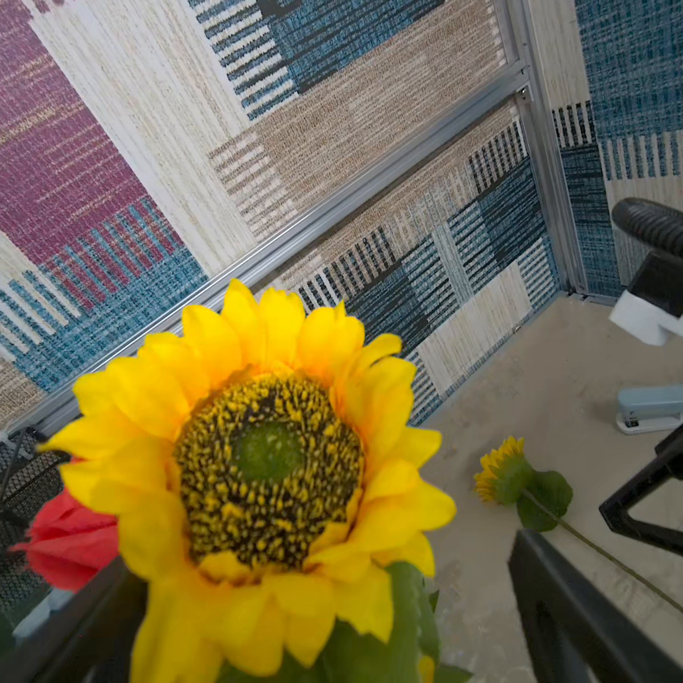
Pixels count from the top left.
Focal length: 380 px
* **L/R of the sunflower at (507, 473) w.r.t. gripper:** right
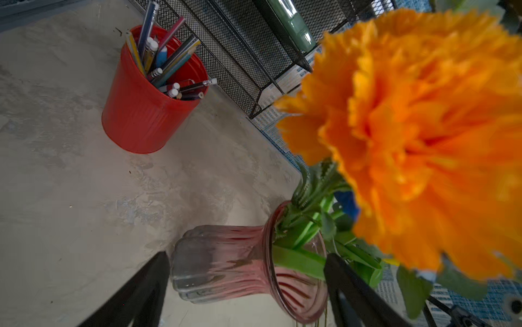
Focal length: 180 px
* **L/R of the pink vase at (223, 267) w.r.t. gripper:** left
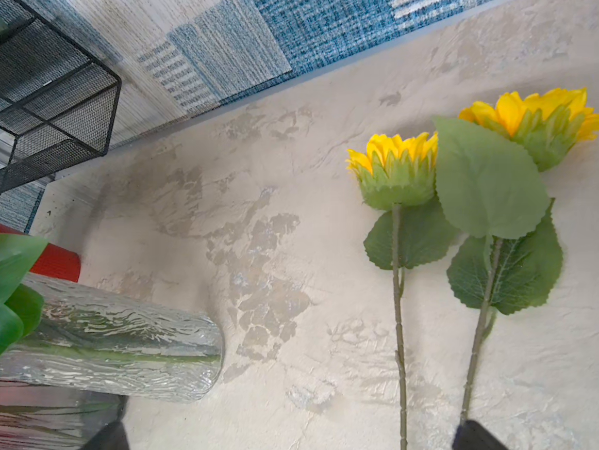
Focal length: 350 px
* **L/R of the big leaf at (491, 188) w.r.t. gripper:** right
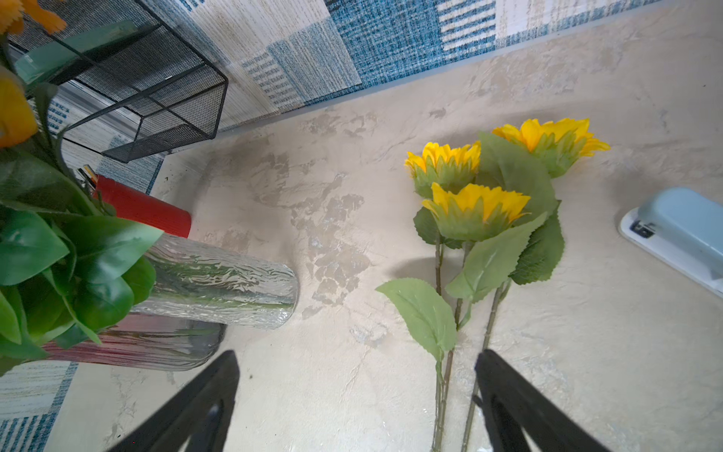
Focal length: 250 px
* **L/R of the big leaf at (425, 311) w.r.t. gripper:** right
